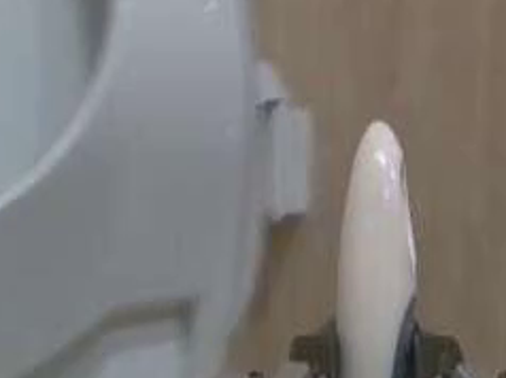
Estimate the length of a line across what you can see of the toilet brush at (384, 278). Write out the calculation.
Physical size ≈ 2.2 cm
Opposite edges: (339, 276), (417, 281)
Size in the image = √((417 − 339)² + (281 − 276)²) = 78 px
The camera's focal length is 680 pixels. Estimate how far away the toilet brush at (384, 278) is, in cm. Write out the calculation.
Depth = focal length × physical size ÷ size in the image = 680 × 2.2 ÷ 78 = 19.2 cm
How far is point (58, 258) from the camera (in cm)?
33.1
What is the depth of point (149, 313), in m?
0.385
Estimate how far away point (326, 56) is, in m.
0.768
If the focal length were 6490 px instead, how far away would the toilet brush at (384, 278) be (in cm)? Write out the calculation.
Depth = focal length × physical size ÷ size in the image = 6490 × 2.2 ÷ 78 = 183.1 cm
